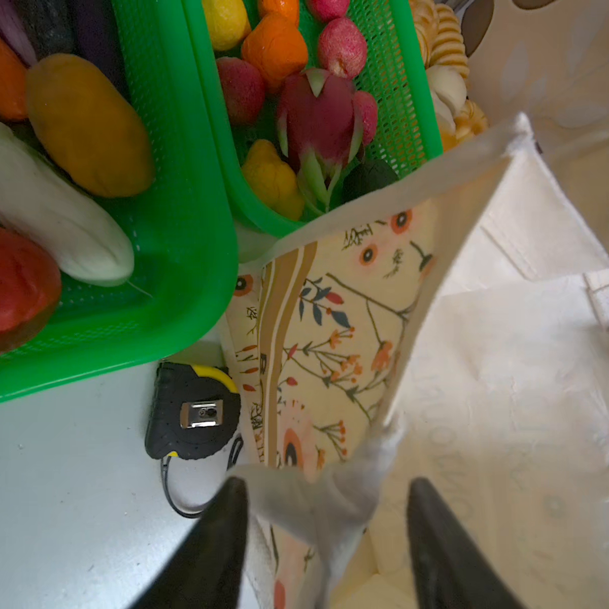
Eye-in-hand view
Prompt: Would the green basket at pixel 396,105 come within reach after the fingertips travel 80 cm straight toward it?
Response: Yes.

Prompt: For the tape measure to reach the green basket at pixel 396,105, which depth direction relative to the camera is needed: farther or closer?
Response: farther

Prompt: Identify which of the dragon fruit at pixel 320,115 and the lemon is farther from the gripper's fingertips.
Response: lemon

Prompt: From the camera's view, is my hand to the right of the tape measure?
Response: Yes.

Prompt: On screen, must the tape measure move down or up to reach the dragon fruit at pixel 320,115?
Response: up

